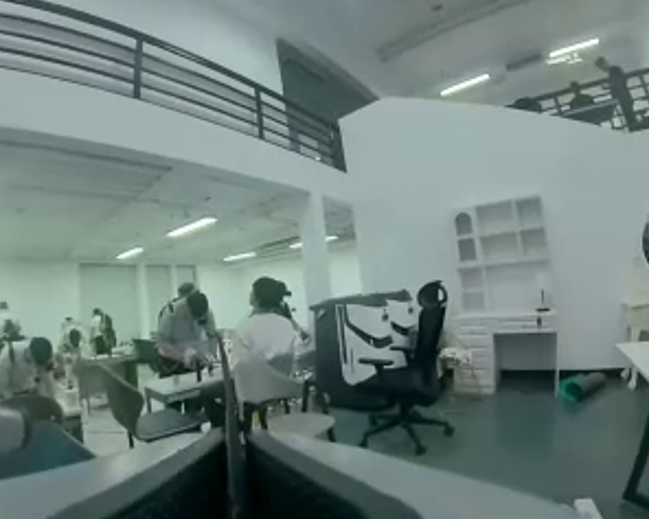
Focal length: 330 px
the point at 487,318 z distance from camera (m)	3.64
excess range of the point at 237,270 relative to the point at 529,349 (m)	4.74
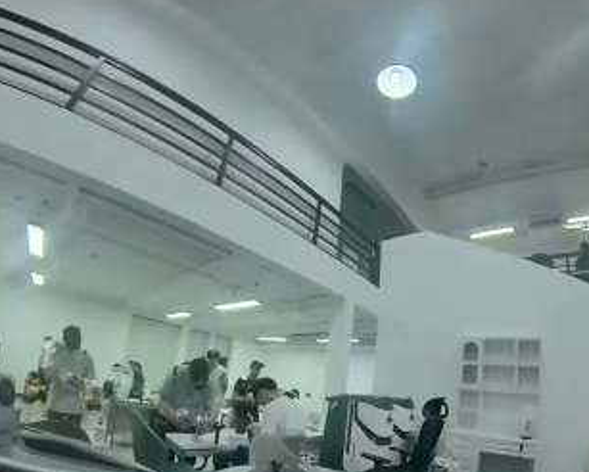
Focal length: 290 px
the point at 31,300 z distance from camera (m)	5.05
